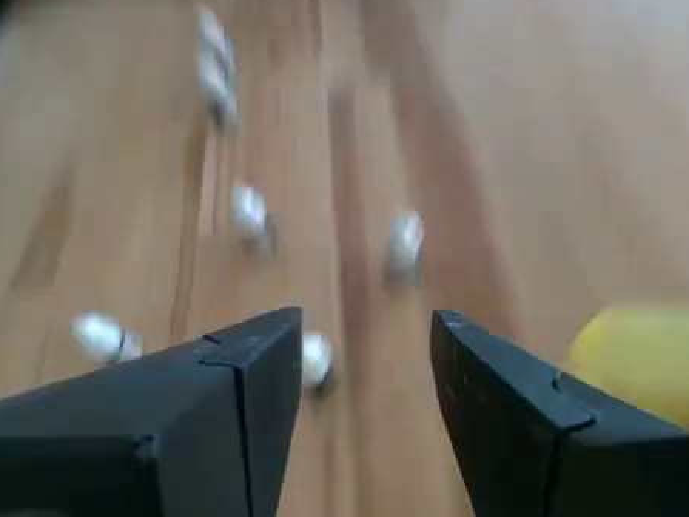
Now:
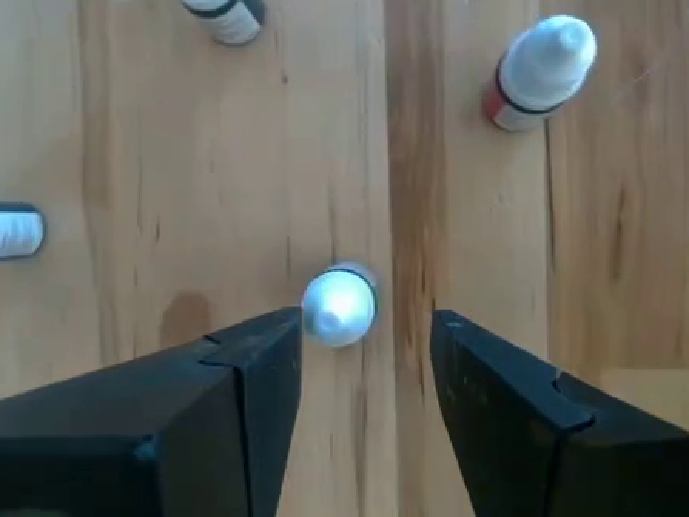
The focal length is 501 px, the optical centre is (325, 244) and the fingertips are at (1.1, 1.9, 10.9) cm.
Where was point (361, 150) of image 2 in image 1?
[326, 303]
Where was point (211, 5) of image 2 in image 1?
[251, 237]
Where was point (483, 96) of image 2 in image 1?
[382, 275]
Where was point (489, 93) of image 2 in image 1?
[384, 272]
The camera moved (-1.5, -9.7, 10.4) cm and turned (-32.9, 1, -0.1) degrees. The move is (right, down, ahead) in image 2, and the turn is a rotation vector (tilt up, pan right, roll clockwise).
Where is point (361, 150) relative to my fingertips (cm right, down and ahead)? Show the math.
Same point in image 1: (326, 303)
Lens distortion: small
Corrected for the turn = (326, 303) rotated by (32.9, -1, 0.1) degrees = (317, -2)
Disparity in y = -2 − 150 = -152 px
Pixels from centre = -2 − 244 = -246 px
Depth = (focal length × move down − pixels from centre × move ahead) ÷ disparity = (501 × (-9.7) − (-246) × 10.4) ÷ (-152) = (-4859.7 − (-2558.4)) ÷ (-152) = -2301.3 ÷ (-152) = 15.1 cm
Right of the camera = (x − centre x) × depth ÷ focal length = (361 − 325) × 15.1 ÷ 501 = 1.1 cm
Down from the camera = (y − centre y) × depth ÷ focal length = (150 − 244) × 15.1 ÷ 501 = -2.8 cm
Offset = (right, down, depth) − fingertips = (1.1, -2.8, 15.1) − (1.1, 1.9, 10.9) = (0.0, -4.7, 4.2) cm
If I closed now, would that point be between the fingertips? no
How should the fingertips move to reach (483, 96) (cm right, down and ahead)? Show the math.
Same point in image 1: (382, 275)
Lens distortion: small
Corrected for the turn = (382, 275) rotated by (32.9, -1, 0.1) degrees = (381, -37)
Disparity in y = -37 − 96 = -133 px
Pixels from centre = -37 − 244 = -281 px
Depth = (focal length × move down − pixels from centre × move ahead) ÷ disparity = (501 × (-9.7) − (-281) × 10.4) ÷ (-133) = (-4859.7 − (-2922.4)) ÷ (-133) = -1937.3 ÷ (-133) = 14.6 cm
Right of the camera = (x − centre x) × depth ÷ focal length = (483 − 325) × 14.6 ÷ 501 = 4.6 cm
Down from the camera = (y − centre y) × depth ÷ focal length = (96 − 244) × 14.6 ÷ 501 = -4.3 cm
Offset = (right, down, depth) − fingertips = (4.6, -4.3, 14.6) − (1.1, 1.9, 10.9) = (3.5, -6.2, 3.7) cm
If I closed now, would that point be between the fingertips? no
